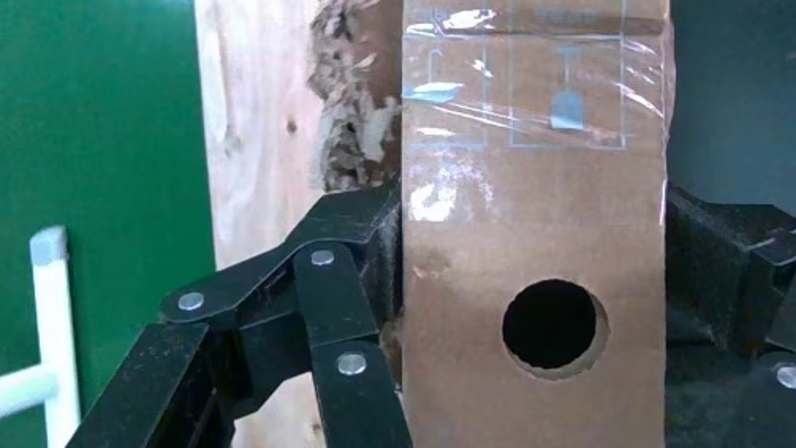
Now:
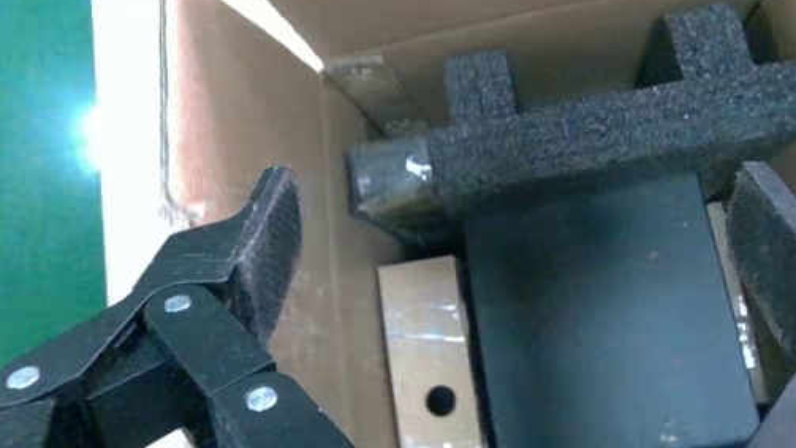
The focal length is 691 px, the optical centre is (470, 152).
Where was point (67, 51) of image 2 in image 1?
out of view
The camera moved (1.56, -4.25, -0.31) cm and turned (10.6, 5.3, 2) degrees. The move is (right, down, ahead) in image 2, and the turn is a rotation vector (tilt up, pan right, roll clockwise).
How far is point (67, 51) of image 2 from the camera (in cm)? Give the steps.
Match in image 1: out of view, so can't triangulate
Estimated depth ≈ 47.8 cm
